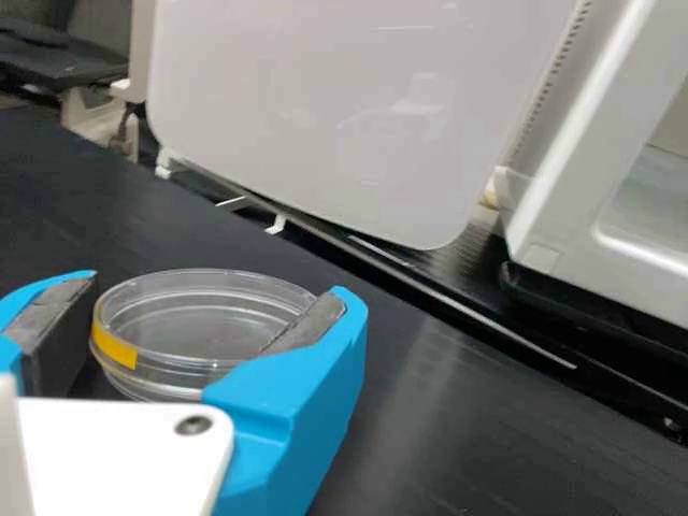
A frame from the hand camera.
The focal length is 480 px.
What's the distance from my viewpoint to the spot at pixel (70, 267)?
About 26.8 centimeters from the camera.
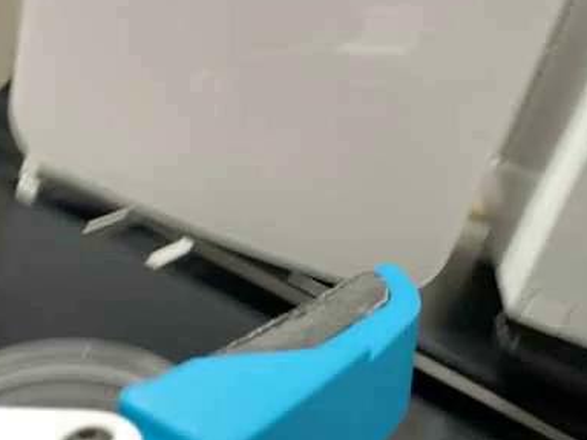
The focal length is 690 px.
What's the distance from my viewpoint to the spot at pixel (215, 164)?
About 37.7 centimeters from the camera.
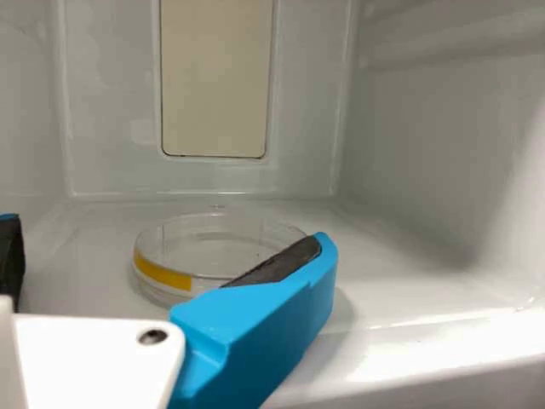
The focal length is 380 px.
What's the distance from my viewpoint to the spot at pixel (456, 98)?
About 24.0 centimeters from the camera.
